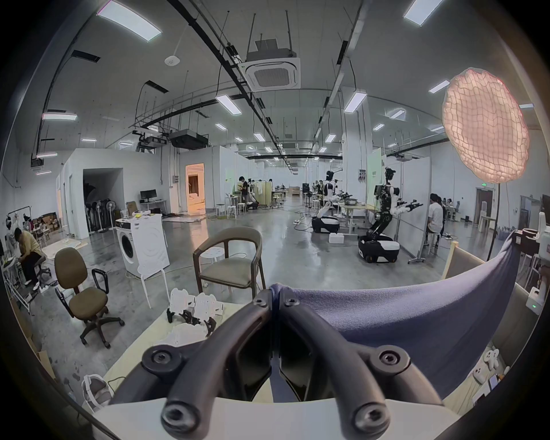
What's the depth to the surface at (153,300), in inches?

54.0 inches

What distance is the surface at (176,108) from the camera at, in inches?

180.1 inches

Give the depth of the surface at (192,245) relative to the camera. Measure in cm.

319.3 centimetres

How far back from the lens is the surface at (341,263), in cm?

243.8 centimetres

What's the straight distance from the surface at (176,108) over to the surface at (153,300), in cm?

666.3 centimetres

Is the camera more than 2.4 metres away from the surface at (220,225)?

yes

